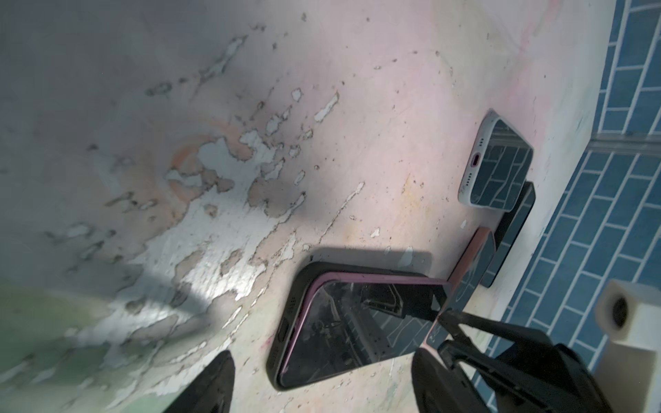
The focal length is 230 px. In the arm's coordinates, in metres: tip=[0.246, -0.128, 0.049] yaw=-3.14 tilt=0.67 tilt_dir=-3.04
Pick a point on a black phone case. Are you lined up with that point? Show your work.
Black phone case: pixel (307, 275)
Spot straight below the gripper: (273, 304)
Offset right in the image ~ 0.017 m
Offset up in the image ~ 0.012 m
Image right, in the arm's axes = (cos(yaw), sin(yaw)) = (cos(-3.14), sin(-3.14)) = (-1.000, -0.002)
Image up, in the arm's axes = (-sin(yaw), cos(yaw)) = (0.002, -1.000)
Move = offset right * image right + offset up * image up = 0.017 * (-1.000, -0.002) + 0.012 * (0.002, -1.000) = (-0.017, -0.012) m
New position = tip + move = (0.246, -0.128) + (-0.017, -0.012) = (0.229, -0.140) m
Length of the move = sqrt((-0.017)**2 + (-0.012)**2) = 0.021 m
Lined up (within 0.02 m)? 0.021 >= 0.02, so no
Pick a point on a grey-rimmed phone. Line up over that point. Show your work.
Grey-rimmed phone: pixel (501, 168)
Spot straight below the gripper: (273, 304)
Offset right in the image ~ 0.243 m
Offset up in the image ~ 0.043 m
Image right, in the arm's axes = (cos(yaw), sin(yaw)) = (cos(-3.14), sin(-3.14)) = (-1.000, -0.002)
Image up, in the arm's axes = (-sin(yaw), cos(yaw)) = (0.002, -1.000)
Move = offset right * image right + offset up * image up = 0.243 * (-1.000, -0.002) + 0.043 * (0.002, -1.000) = (-0.243, -0.043) m
New position = tip + move = (0.246, -0.128) + (-0.243, -0.043) = (0.003, -0.171) m
Length of the move = sqrt((-0.243)**2 + (-0.043)**2) = 0.247 m
Lined up already (within 0.02 m)? 0.247 >= 0.02, so no
